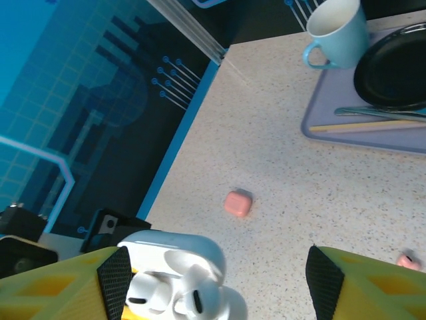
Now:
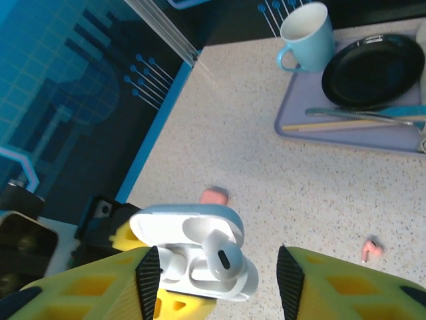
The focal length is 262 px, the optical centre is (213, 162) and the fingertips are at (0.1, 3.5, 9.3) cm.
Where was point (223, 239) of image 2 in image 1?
[202, 276]
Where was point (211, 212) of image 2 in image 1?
[190, 247]
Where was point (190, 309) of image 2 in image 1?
out of view
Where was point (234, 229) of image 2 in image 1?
[213, 267]
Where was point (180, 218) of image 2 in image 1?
[160, 250]
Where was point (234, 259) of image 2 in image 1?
[209, 302]
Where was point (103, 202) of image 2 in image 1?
[108, 216]
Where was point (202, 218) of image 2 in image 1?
[181, 252]
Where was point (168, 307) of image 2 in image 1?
out of view
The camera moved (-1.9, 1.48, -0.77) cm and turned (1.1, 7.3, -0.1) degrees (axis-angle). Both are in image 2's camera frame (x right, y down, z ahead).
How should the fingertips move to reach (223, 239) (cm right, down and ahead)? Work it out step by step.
Match in image 1: (202, 276)
Lens distortion: small
Corrected for the turn = (202, 276) rotated by (-1.1, -7.3, 0.1) degrees = (168, 284)
Shift in x = 168 − 223 = -55 px
Pixels from centre = 168 − 213 = -45 px
Depth = (focal length × move right − pixels from centre × move ahead) / shift = (262 × (-1.9) − (-45) × (-0.77)) / (-55) = (-497.8 − 34.65) / (-55) = -532.45 / (-55) = 9.7 cm
Right of the camera = (x − centre x) × depth / focal length = (223 − 213) × 9.7 / 262 = 0.4 cm
Down from the camera = (y − centre y) × depth / focal length = (239 − 162) × 9.7 / 262 = 2.9 cm
From the fingertips = (right, down, depth) − fingertips = (0.4, 2.9, 9.7) − (0.1, 3.5, 9.3) = (0.3, -0.6, 0.4) cm
Between the fingers? maybe
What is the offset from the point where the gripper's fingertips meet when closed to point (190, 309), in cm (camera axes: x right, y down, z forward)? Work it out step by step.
Match in image 1: out of view, so can't triangulate
Depth ≈ 13.4 cm
Right of the camera = (x − centre x) × depth / focal length = (190 − 213) × 13.4 / 262 = -1.2 cm
Down from the camera = (y − centre y) × depth / focal length = (309 − 162) × 13.4 / 262 = 7.5 cm
From the fingertips = (right, down, depth) − fingertips = (-1.2, 7.5, 13.4) − (0.1, 3.5, 9.3) = (-1.3, 4.0, 4.1) cm
Between the fingers? no
